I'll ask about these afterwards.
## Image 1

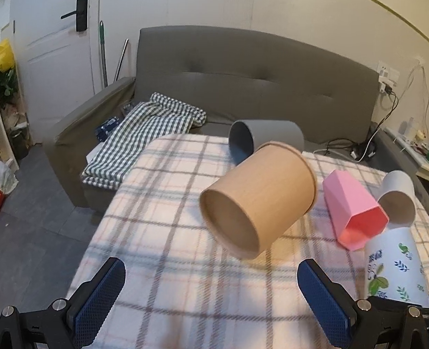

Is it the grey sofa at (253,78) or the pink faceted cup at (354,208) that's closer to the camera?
The pink faceted cup
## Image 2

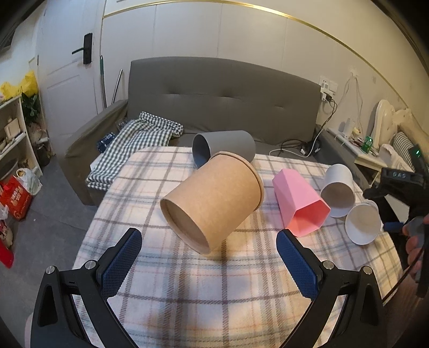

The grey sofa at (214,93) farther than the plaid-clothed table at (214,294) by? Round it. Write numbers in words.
Sixty-five centimetres
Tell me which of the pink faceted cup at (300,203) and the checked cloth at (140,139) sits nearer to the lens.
The pink faceted cup
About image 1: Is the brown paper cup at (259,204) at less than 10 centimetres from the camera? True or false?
False
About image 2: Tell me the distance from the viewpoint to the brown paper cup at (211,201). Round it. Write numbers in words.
Fourteen centimetres
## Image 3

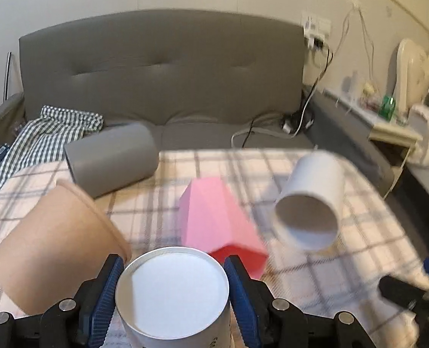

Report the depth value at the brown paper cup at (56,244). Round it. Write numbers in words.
Twelve centimetres
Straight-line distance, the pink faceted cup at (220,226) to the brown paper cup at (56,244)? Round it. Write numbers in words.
Eleven centimetres
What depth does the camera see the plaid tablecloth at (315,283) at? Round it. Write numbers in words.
Nineteen centimetres
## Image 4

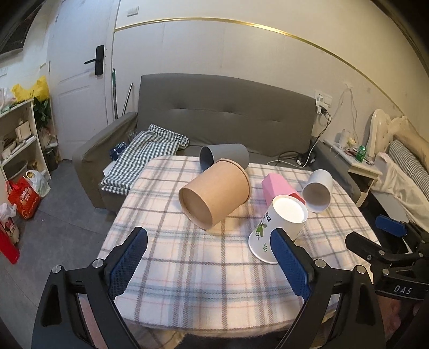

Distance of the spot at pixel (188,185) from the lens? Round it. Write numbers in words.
Twenty-three centimetres
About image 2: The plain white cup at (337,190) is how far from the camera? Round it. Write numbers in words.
Twenty-five centimetres
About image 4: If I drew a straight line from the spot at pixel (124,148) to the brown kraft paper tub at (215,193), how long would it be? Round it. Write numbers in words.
Seventy-six centimetres
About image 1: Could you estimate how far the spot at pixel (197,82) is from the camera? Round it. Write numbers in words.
Eighty-seven centimetres
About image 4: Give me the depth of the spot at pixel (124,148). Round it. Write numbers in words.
Seventy-nine centimetres
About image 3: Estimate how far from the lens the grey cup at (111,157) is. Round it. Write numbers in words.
Twenty-three centimetres
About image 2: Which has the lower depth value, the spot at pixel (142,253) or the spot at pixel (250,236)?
The spot at pixel (142,253)
